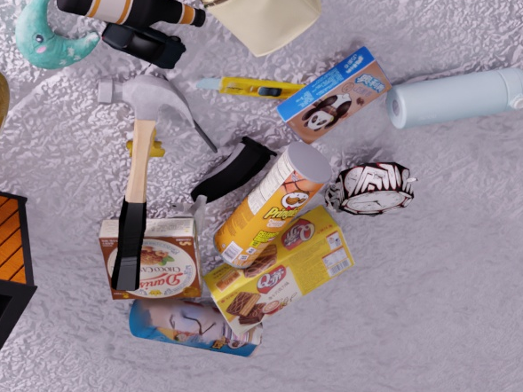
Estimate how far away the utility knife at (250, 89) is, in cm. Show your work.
Edge pixels: (197, 82), (297, 91)
Physical size across the line of sight ≈ 14.1 cm
Size in the image = √((297 − 197)² + (91 − 82)²) = 100 px
Focal length ≈ 810 px
Distance from the camera = focal length × physical size / size in the image = 810 × 14.1 / 100 = 114.2 cm
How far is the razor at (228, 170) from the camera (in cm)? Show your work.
Edge pixels: (262, 144), (206, 201)
Physical size across the line of sight ≈ 11.7 cm
Size in the image = √((262 − 206)² + (201 − 144)²) = 80 px
Distance from the camera = focal length × physical size / size in the image = 810 × 11.7 / 80 = 118.5 cm
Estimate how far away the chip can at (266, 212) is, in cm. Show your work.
Edge pixels: (318, 151), (224, 262)
Physical size across the line of sight ≈ 21.7 cm
Size in the image = √((318 − 224)² + (262 − 151)²) = 145 px
Distance from the camera = focal length × physical size / size in the image = 810 × 21.7 / 145 = 121.2 cm
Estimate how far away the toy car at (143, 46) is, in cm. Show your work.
Edge pixels: (103, 30), (180, 56)
Physical size across the line of sight ≈ 10.4 cm
Size in the image = √((180 − 103)² + (56 − 30)²) = 81 px
Distance from the camera = focal length × physical size / size in the image = 810 × 10.4 / 81 = 104.0 cm
